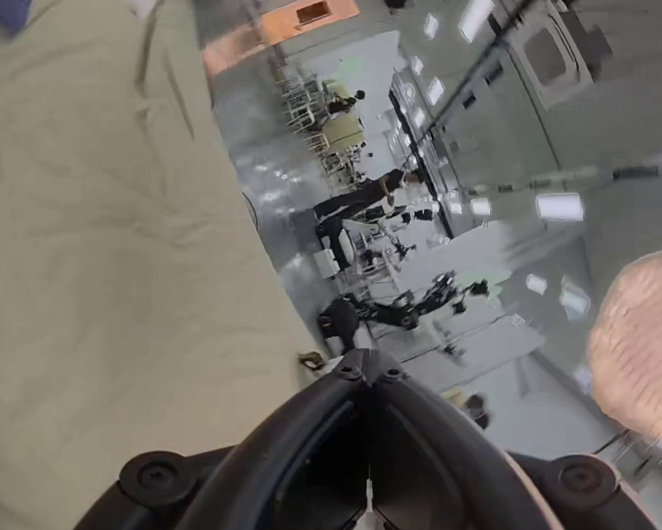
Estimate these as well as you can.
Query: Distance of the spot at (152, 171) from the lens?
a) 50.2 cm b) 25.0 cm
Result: a
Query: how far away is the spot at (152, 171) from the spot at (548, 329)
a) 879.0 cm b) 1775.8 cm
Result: a
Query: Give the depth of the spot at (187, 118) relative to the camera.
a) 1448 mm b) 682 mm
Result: b
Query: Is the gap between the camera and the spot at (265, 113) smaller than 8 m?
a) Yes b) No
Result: a
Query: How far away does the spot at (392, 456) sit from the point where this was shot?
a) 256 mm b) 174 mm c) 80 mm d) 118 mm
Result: c
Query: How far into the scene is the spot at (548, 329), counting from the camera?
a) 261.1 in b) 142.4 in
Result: a
